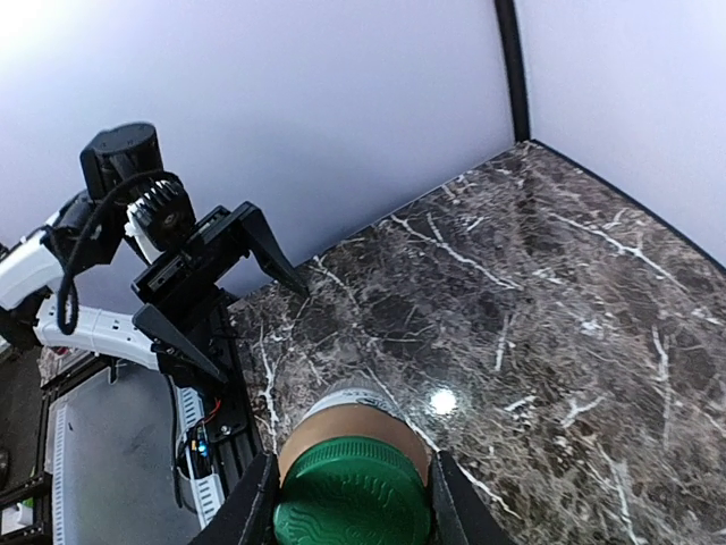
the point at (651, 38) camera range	35.9 centimetres
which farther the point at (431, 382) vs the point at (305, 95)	the point at (305, 95)
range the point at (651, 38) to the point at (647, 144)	17.9 centimetres
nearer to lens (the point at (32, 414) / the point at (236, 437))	the point at (236, 437)
